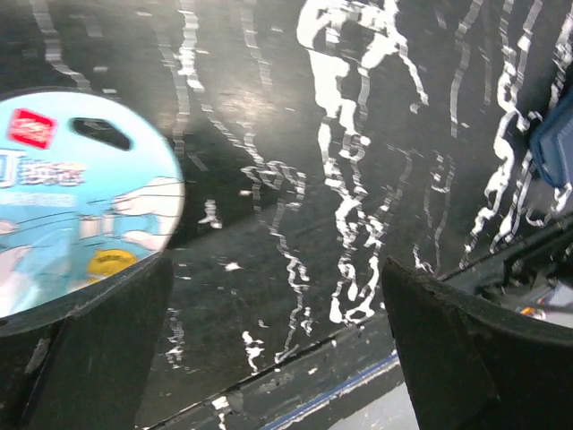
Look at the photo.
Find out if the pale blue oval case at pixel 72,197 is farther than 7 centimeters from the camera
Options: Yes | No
Yes

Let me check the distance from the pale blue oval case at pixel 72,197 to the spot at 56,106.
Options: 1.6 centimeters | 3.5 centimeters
3.5 centimeters

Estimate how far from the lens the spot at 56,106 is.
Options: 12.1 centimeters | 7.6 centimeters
12.1 centimeters

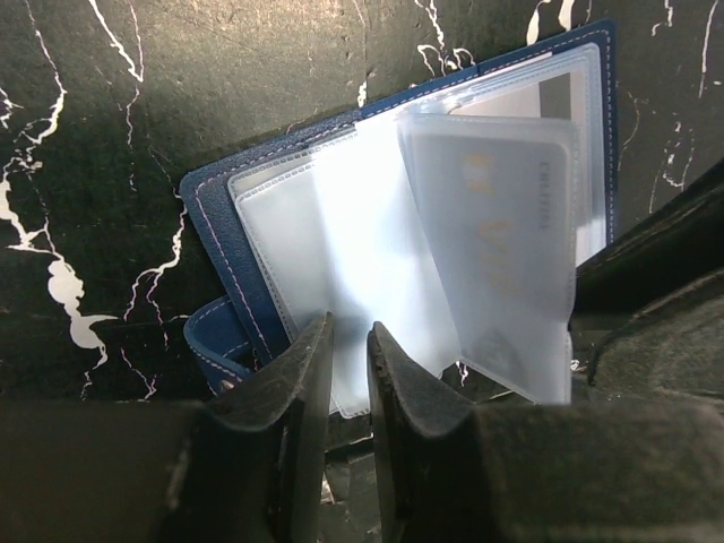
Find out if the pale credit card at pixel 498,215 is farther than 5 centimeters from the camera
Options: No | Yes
Yes

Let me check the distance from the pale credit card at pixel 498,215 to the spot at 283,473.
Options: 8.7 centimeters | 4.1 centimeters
8.7 centimeters

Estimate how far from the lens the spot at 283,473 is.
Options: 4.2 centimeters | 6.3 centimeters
6.3 centimeters

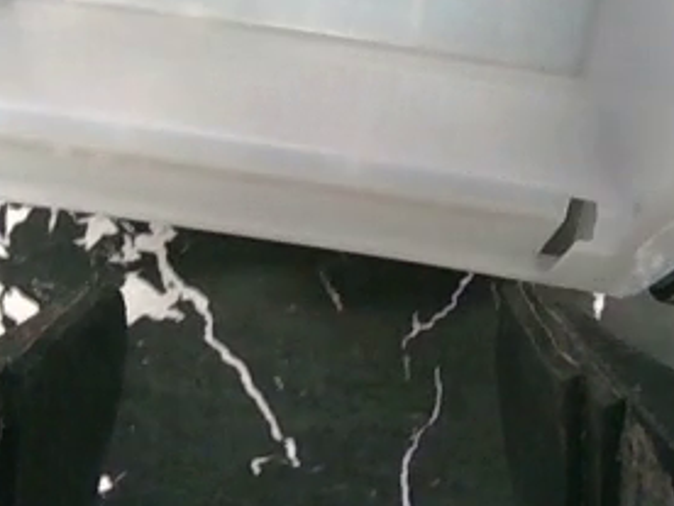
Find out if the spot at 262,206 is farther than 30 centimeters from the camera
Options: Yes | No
No

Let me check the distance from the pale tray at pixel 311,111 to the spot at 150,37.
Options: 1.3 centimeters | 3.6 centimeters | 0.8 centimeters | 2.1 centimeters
3.6 centimeters

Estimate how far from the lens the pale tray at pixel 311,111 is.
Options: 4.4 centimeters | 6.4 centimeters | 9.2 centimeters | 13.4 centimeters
13.4 centimeters

